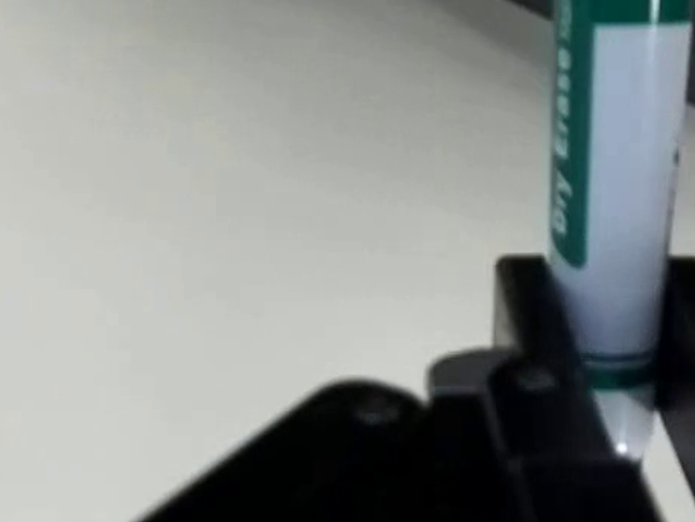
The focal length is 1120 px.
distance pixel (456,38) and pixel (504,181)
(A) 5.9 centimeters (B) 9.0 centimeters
B
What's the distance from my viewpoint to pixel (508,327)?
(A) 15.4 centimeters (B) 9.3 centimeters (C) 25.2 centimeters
A
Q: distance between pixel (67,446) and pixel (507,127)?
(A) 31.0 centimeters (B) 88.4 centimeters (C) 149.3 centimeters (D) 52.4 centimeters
A
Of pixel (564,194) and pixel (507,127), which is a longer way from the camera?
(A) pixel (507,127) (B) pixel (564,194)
A
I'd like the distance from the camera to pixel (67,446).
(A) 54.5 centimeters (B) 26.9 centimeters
A
